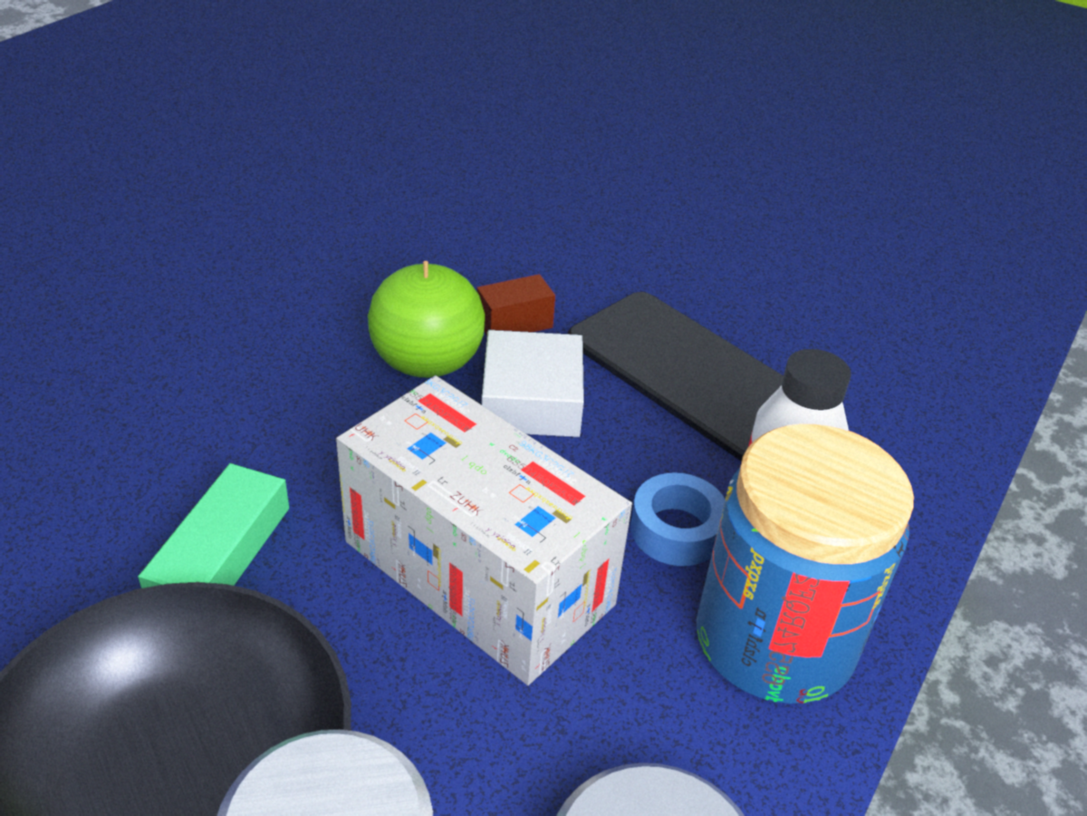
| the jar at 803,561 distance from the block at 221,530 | 282 millimeters |
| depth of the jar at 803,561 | 450 millimeters |
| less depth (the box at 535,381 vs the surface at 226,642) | The surface at 226,642 |
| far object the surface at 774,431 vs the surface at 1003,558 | The surface at 1003,558 |
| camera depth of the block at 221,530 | 542 millimeters |
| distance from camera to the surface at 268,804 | 333 millimeters |
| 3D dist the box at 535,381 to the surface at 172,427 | 211 millimeters |
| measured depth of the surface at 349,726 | 449 millimeters |
